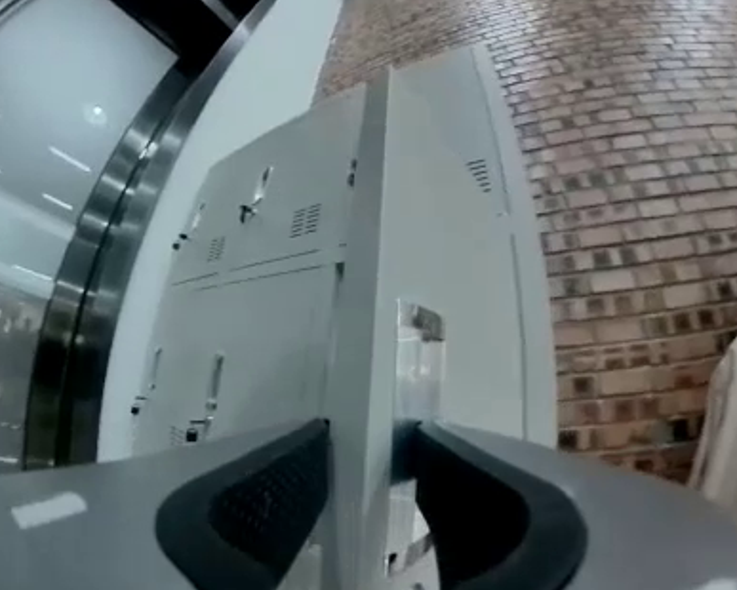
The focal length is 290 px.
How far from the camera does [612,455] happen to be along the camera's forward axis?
0.483m

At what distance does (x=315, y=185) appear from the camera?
536 millimetres

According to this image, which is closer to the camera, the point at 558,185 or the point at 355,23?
the point at 558,185

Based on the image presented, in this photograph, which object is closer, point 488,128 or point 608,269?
point 488,128

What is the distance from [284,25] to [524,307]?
6.629 ft

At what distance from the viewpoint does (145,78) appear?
81.2cm

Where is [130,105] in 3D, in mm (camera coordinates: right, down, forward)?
(-914, -706, 777)

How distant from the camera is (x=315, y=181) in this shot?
21.29 inches

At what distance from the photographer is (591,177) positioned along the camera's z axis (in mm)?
654

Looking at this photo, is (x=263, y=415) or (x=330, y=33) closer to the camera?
(x=263, y=415)

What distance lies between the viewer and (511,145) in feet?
1.177

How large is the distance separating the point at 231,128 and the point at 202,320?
84.7cm

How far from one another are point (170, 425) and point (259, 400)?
1.003ft

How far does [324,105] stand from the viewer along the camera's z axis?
631 mm

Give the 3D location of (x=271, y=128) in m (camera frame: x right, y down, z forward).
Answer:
(-0.457, -0.773, 1.180)

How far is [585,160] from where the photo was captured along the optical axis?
671 mm

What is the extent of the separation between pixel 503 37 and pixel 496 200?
50.83 inches

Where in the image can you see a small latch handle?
(419, 341)
